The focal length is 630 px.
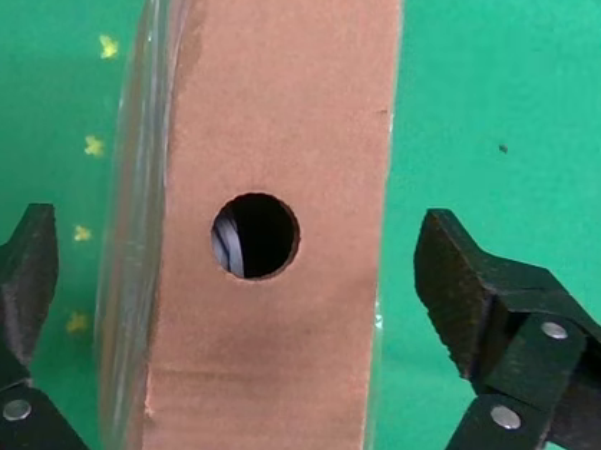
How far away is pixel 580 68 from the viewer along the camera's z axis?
416 millimetres

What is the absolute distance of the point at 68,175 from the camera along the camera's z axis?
343 mm

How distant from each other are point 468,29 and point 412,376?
0.215 m

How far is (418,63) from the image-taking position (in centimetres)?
39.2

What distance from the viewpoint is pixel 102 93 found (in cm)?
34.4

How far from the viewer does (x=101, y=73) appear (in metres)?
0.343

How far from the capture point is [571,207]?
1.368 ft

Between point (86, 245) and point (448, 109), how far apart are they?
0.763 feet

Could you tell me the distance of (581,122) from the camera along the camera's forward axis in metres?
0.417

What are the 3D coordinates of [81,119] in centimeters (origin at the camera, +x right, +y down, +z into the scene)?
(-12.6, -6.0, 34.3)

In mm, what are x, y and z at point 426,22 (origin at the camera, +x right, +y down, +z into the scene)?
(75, -124, 392)

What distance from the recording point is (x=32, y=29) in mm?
332

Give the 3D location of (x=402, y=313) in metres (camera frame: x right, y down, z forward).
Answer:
(0.059, 0.053, 0.396)

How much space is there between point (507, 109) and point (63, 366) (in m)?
0.309

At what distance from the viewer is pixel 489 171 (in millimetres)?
404

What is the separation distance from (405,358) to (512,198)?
0.119 metres
